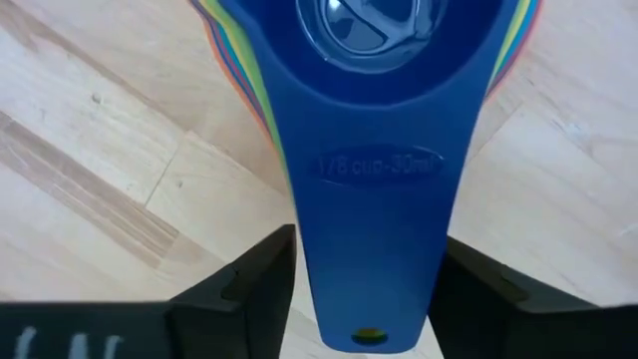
(1) Please report the distance between the lens and the broad dark blue plastic handle.
Solution: Approx. 61 millimetres
(2) To aim the TCP right at the broad dark blue plastic handle, is that up or down in the image?
Solution: Up
